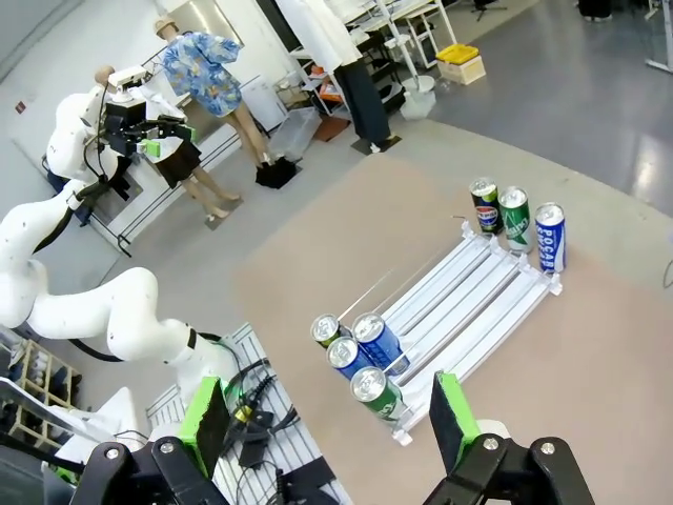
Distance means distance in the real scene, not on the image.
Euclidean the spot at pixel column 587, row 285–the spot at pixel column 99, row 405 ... 326 cm
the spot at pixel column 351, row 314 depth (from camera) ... 78 cm
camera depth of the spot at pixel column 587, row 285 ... 56 cm
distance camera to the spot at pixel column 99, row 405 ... 251 cm
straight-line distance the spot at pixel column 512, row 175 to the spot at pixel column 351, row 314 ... 165 cm
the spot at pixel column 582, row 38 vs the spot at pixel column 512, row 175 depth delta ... 60 cm
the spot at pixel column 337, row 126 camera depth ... 321 cm
